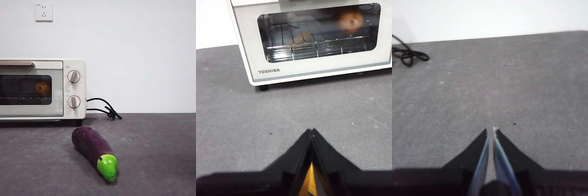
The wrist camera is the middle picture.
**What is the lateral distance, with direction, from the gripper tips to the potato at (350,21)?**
Laterally, the potato at (350,21) lies away from the gripper tips by 2.8 inches right.

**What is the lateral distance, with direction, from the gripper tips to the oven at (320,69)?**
Laterally, the oven at (320,69) lies away from the gripper tips by 0.7 inches right.

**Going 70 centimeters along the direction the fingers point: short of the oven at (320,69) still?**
no

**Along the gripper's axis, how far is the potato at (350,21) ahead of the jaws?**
The approach depth from the fingertips to the potato at (350,21) is about 10.6 inches.

